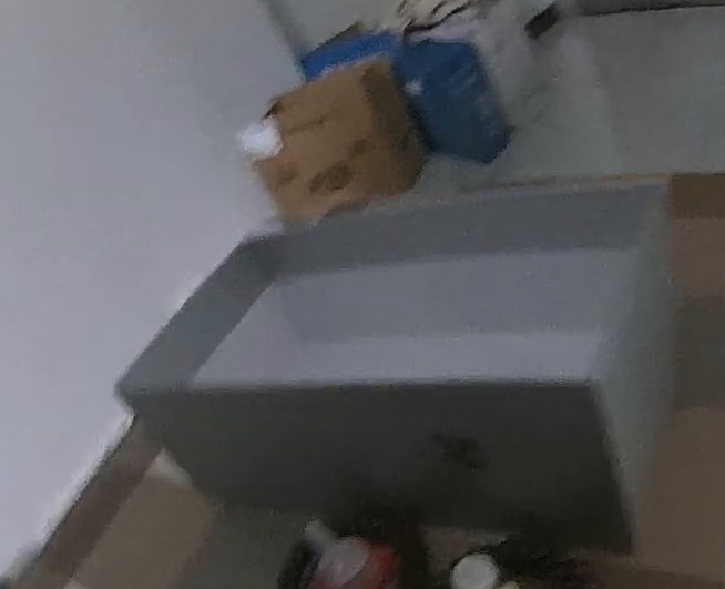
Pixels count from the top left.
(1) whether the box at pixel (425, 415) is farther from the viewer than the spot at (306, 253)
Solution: No
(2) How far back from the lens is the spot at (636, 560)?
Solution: 6.3 inches
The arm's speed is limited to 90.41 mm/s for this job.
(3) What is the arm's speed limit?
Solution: The arm's speed limit is 90.41 mm/s.
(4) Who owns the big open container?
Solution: The photo can't show who owns it.
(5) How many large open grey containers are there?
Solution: Just one.
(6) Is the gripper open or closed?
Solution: I can't tell, because no gripper fingers can be made out clearly in this blurry view.
